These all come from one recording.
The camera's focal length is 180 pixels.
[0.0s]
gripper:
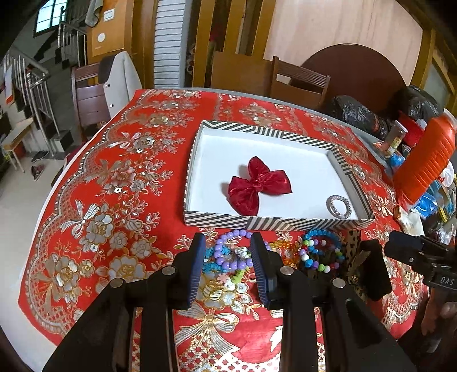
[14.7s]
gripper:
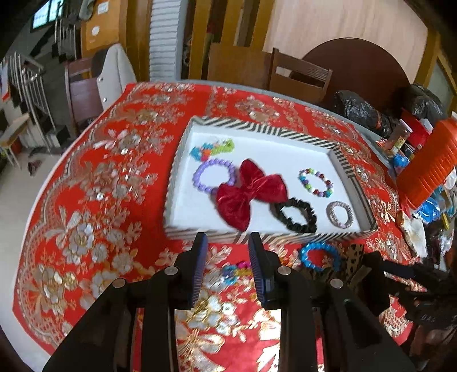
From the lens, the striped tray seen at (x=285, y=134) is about 335 mm away.
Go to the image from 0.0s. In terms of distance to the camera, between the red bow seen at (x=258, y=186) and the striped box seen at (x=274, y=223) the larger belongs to the red bow.
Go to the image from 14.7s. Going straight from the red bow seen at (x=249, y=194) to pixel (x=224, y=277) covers 110 mm.
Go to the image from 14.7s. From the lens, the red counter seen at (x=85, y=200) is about 205 mm away.
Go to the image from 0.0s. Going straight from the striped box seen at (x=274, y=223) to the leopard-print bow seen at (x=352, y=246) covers 135 mm.
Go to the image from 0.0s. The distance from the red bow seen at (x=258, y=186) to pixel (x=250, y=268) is 122 mm.
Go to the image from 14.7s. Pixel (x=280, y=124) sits 419 mm from the camera.
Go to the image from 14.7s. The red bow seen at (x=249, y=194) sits 233 mm from the camera.
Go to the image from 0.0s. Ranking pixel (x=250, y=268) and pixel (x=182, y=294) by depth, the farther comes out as pixel (x=250, y=268).
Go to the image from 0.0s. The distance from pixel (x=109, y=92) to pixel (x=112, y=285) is 1040 mm.
